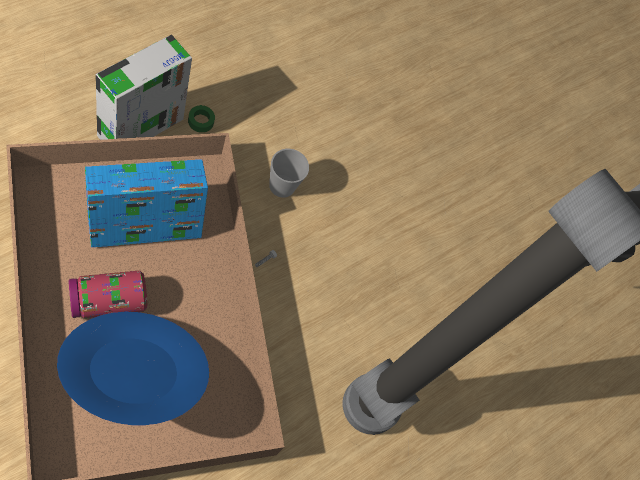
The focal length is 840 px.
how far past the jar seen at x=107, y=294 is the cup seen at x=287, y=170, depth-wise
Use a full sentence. The distance from the camera to the cup seen at x=287, y=170 exceeds that to the jar seen at x=107, y=294 by 0.24 m.
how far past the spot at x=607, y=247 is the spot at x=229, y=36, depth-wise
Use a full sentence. The distance from the camera to the spot at x=229, y=36 exceeds that to the spot at x=607, y=247 by 0.87 m.
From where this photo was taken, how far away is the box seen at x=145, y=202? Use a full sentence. Measured from the camera, the box seen at x=145, y=202 is 1.43 m away.
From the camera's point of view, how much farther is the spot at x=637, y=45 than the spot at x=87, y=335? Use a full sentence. The extra depth of the spot at x=637, y=45 over the spot at x=87, y=335 is 0.66 m.
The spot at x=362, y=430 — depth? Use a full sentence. From where the picture was taken, the spot at x=362, y=430 is about 1.48 m away.
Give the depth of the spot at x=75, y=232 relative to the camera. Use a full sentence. The spot at x=75, y=232 lies at roughly 1.53 m from the camera.
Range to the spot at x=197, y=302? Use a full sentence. The spot at x=197, y=302 lies at roughly 1.52 m from the camera.
